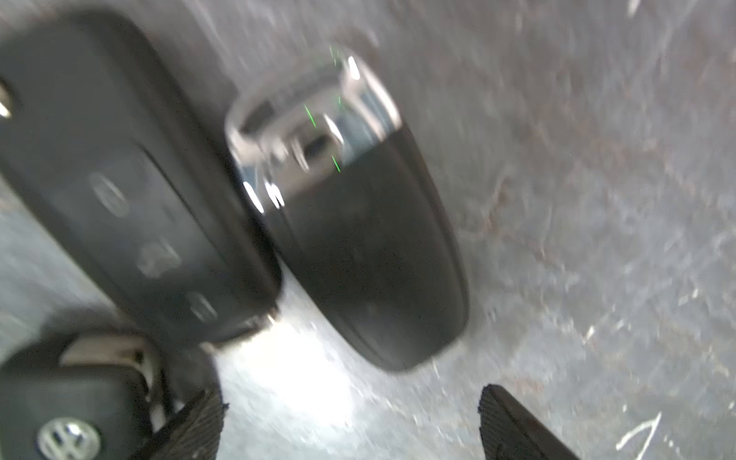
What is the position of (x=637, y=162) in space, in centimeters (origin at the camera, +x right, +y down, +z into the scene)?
(8.3, -1.9, 10.1)

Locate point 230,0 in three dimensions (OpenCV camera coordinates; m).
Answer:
(-0.028, -0.044, 0.062)

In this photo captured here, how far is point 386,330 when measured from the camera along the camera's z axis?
3.19 inches

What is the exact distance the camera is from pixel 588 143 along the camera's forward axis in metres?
0.10

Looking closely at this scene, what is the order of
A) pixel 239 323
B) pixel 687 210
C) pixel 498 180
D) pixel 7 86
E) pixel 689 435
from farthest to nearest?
pixel 689 435
pixel 687 210
pixel 498 180
pixel 239 323
pixel 7 86

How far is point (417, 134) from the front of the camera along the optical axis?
0.266 feet

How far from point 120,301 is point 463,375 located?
107 mm

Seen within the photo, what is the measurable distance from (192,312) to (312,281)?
0.088ft

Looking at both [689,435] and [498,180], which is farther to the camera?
[689,435]

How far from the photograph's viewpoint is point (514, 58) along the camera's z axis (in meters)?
0.08

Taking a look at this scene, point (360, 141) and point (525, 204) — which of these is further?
point (525, 204)

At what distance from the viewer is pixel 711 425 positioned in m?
0.17

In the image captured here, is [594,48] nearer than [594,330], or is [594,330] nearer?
[594,48]

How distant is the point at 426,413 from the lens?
116 millimetres

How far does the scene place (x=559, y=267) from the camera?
10.8cm

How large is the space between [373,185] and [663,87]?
92mm

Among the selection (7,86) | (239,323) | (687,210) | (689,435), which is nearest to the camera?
(7,86)

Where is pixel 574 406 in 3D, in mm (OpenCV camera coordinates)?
(87, 70, 136)

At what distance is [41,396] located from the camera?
0.06 m

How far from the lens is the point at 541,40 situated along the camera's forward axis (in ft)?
0.27

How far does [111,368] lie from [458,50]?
0.352ft

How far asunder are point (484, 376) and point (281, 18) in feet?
0.40

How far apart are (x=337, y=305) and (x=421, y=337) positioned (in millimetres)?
26
